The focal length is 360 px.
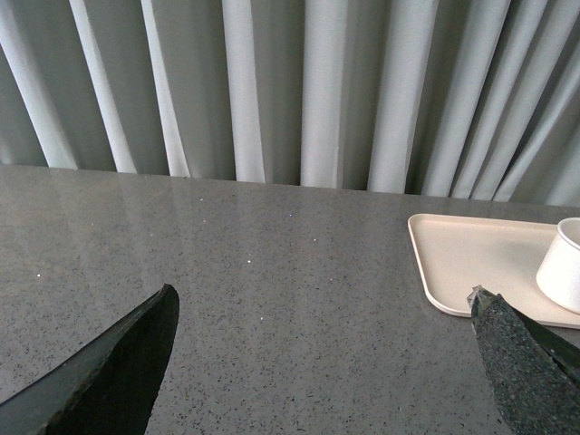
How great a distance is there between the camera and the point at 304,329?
39.7 centimetres

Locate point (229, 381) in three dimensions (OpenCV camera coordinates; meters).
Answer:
(-0.056, 0.150, 0.341)

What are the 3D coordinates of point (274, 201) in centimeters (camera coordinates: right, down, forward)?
(-2.7, -3.8, 64.8)

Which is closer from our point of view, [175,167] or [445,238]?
[445,238]

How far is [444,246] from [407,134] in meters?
0.205

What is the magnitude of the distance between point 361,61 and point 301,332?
1.442ft

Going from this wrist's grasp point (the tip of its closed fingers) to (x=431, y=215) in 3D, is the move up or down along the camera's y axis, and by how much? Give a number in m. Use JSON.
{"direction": "up", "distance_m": 0.034}

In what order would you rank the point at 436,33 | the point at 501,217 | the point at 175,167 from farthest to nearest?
the point at 175,167
the point at 501,217
the point at 436,33

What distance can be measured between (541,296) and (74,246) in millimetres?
634

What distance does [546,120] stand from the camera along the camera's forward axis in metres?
0.570

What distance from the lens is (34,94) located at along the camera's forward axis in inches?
25.92

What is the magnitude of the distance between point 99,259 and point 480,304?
20.01 inches

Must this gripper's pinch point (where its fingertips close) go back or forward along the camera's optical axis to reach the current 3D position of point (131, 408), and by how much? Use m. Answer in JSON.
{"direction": "back", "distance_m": 0.024}

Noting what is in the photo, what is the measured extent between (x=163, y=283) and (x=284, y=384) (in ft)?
0.681

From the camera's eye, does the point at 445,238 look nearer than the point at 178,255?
No

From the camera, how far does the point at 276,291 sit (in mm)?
446

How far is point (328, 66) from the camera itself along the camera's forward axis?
56.6 cm

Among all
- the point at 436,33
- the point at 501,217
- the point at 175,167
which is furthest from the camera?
the point at 175,167

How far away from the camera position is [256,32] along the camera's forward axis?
549mm

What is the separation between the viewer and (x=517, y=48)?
50.5 cm

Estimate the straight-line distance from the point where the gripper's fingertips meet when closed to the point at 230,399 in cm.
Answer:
27.0

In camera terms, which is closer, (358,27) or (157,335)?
(157,335)

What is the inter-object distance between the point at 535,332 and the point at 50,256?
574 millimetres

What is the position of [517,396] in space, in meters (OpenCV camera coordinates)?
(0.052, 0.039, 0.081)

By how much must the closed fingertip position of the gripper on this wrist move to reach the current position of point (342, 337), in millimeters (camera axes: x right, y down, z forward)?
(48, 102, 286)

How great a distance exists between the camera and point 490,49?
0.508 meters

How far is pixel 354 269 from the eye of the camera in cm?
48.6
